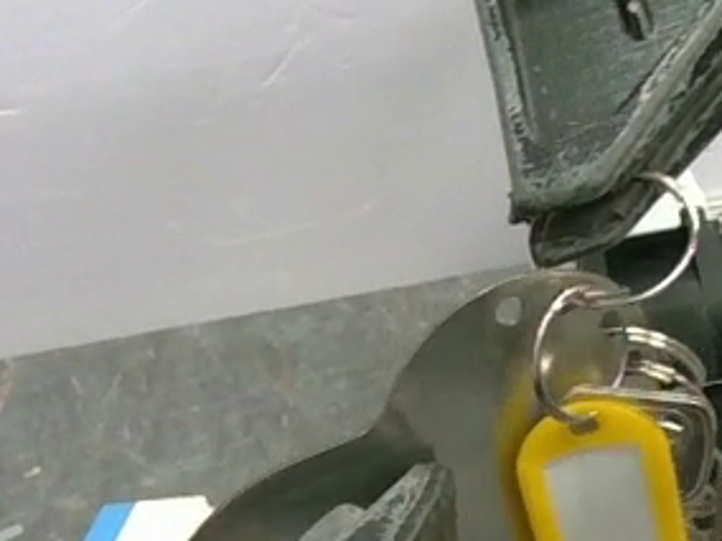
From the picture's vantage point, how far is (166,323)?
2.911 ft

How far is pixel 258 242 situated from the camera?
84.7 centimetres

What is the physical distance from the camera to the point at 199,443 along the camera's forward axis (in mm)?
702

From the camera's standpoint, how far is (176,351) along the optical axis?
80.6cm

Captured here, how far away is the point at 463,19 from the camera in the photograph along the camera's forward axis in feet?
2.482

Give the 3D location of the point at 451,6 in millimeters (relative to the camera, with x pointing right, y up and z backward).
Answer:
(63, 176, -753)

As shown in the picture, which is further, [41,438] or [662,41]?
[41,438]

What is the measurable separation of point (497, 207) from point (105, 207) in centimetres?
27.9

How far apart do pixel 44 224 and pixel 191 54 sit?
172 millimetres

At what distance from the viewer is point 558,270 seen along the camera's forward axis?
0.155 m

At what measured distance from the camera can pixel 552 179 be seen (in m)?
0.150

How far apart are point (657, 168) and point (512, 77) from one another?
0.027 metres

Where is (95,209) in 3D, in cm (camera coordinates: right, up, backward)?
(-18.2, 4.1, -84.3)

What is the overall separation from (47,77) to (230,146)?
12.3cm

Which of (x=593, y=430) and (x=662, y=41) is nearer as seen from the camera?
(x=593, y=430)

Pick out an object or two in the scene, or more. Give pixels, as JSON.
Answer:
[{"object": "keyring", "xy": [458, 405]}]

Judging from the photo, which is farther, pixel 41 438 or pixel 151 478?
pixel 41 438

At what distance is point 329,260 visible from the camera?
0.849 m
